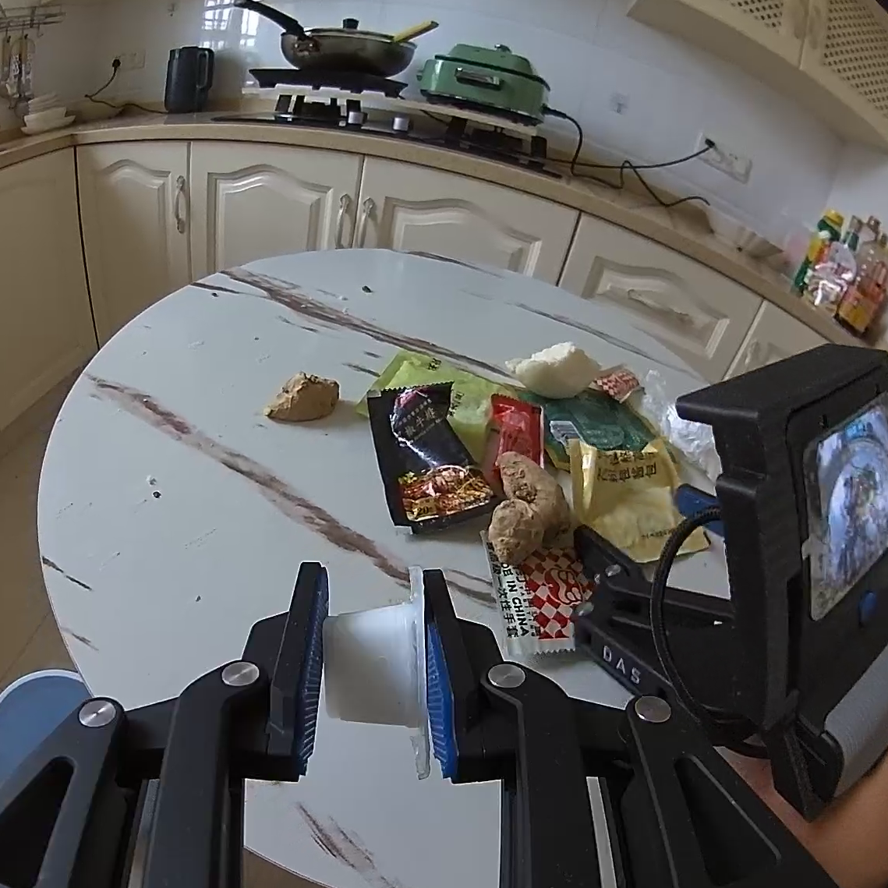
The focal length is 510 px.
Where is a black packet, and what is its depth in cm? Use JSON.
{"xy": [437, 488], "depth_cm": 32.7}
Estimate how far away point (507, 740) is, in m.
0.069
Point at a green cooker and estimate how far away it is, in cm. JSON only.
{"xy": [489, 79], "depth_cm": 80.8}
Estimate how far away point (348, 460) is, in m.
0.348
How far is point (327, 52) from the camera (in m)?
0.899
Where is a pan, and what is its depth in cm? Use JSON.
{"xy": [347, 47], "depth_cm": 89.1}
